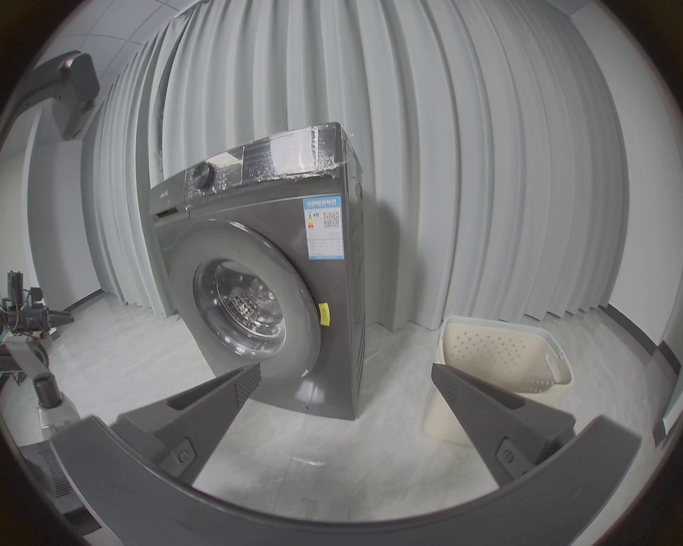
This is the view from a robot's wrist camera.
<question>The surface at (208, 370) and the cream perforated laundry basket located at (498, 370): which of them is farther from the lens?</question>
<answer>surface at (208, 370)</answer>
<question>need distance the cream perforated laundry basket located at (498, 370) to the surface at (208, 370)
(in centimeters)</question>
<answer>128.4</answer>
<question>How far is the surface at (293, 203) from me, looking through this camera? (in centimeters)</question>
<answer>30.8</answer>
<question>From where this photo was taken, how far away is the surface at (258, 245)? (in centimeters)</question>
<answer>35.0</answer>
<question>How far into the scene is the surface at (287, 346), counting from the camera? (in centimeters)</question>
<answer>44.3</answer>
